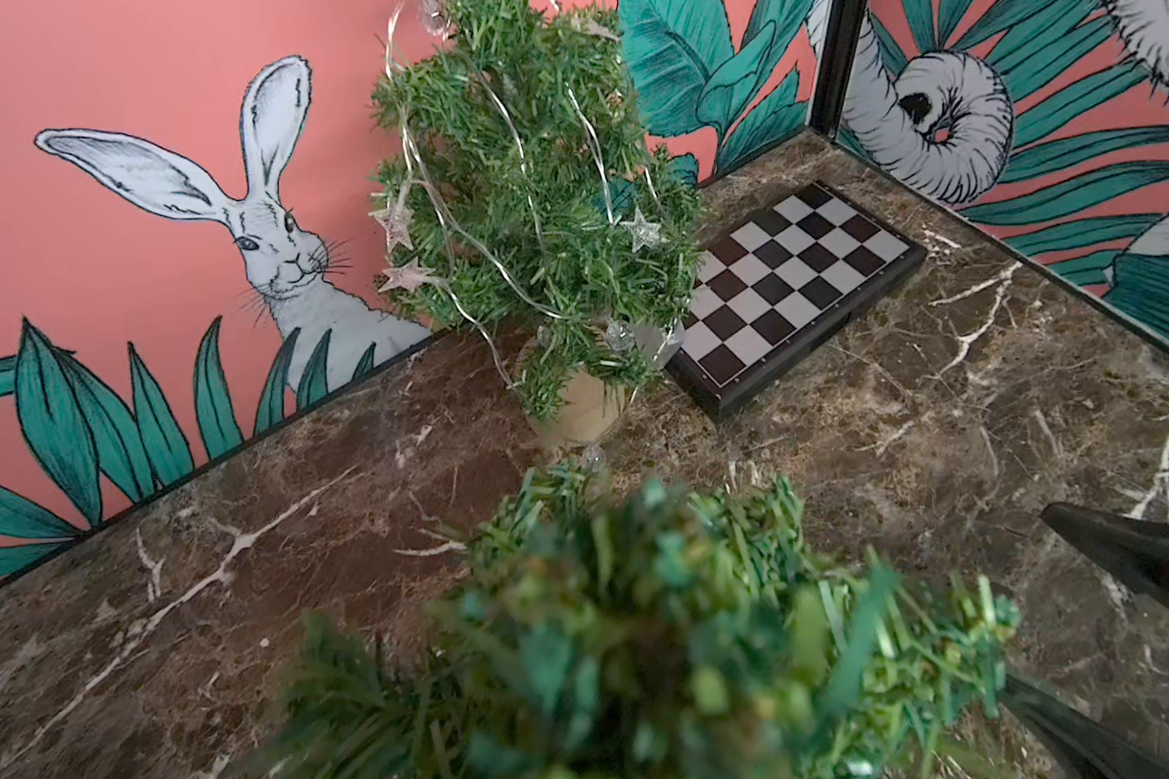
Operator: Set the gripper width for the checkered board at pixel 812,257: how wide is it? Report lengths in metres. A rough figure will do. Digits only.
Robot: 0.15
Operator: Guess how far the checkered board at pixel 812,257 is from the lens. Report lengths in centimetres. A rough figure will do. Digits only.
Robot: 60
